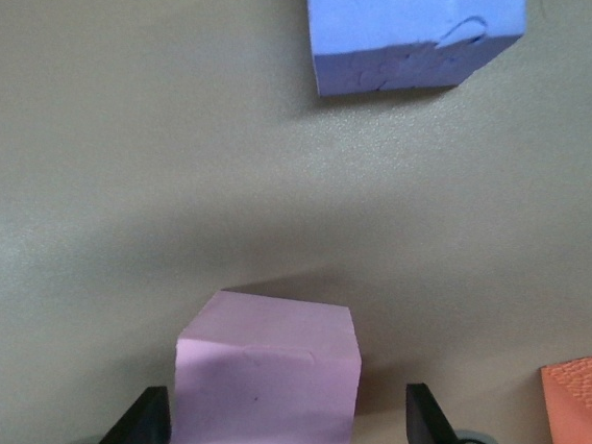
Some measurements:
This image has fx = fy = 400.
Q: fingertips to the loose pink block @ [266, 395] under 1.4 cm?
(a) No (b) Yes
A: (a)
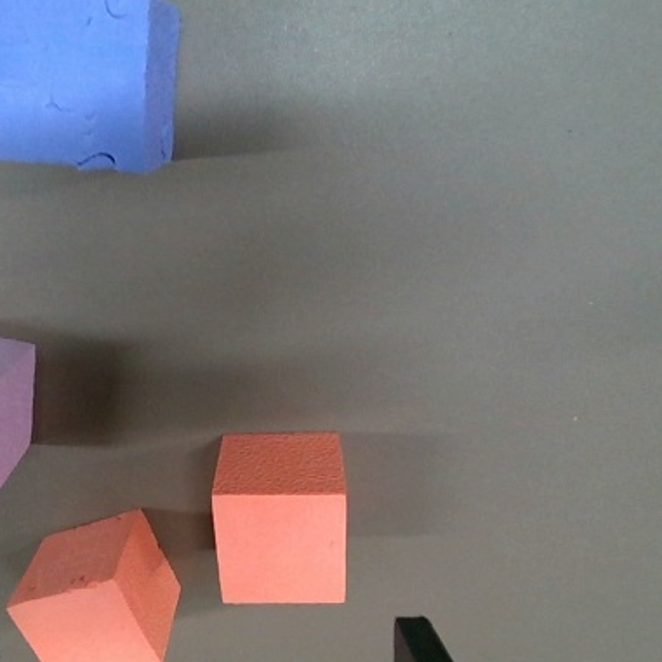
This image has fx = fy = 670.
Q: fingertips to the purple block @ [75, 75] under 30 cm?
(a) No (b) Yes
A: (b)
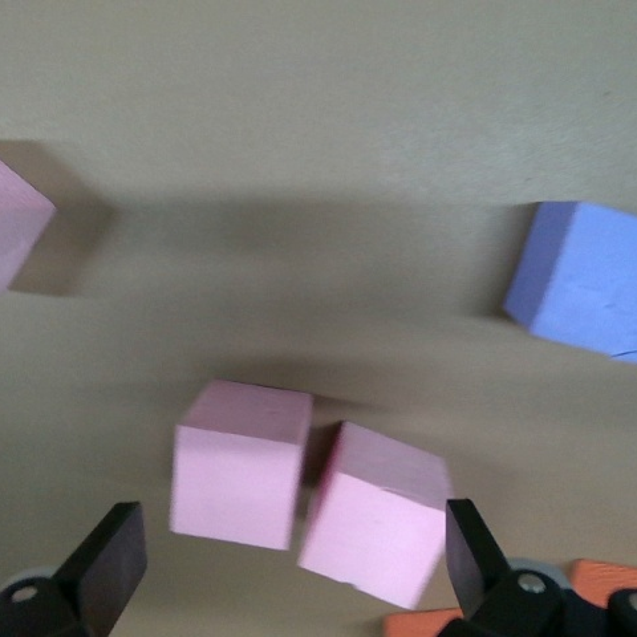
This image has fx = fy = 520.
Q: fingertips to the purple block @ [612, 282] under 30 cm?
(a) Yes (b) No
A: (a)
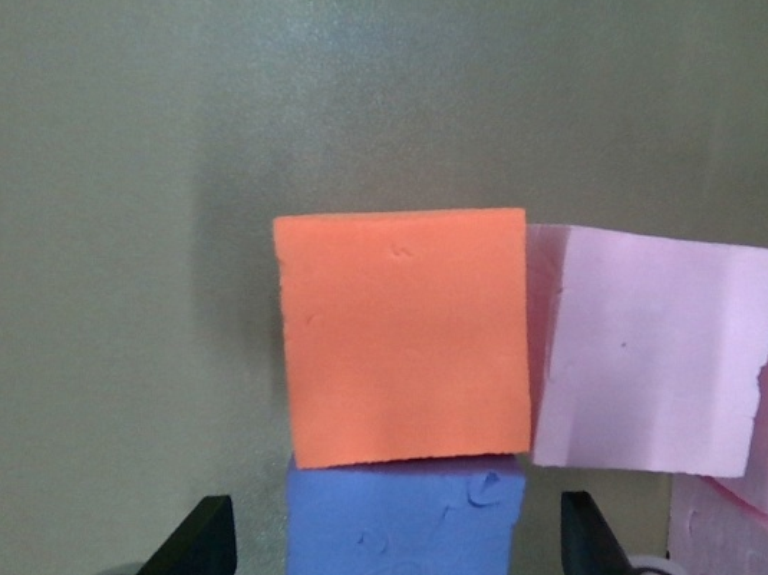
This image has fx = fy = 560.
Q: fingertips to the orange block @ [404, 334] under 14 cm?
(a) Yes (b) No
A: (a)
